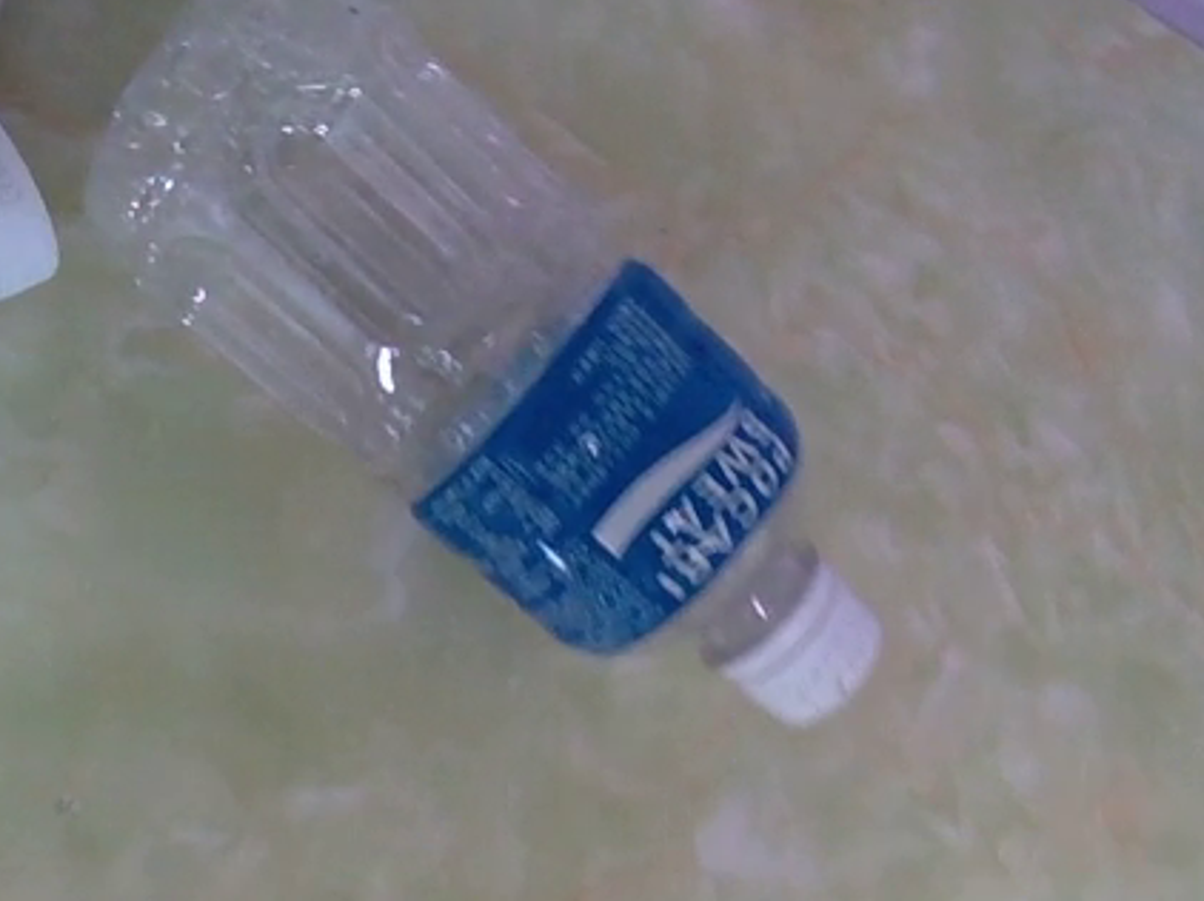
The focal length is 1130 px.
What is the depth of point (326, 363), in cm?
18.5
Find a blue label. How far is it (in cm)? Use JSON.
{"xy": [649, 451], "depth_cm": 18.7}
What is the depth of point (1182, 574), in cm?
35.3
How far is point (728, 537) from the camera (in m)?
0.193
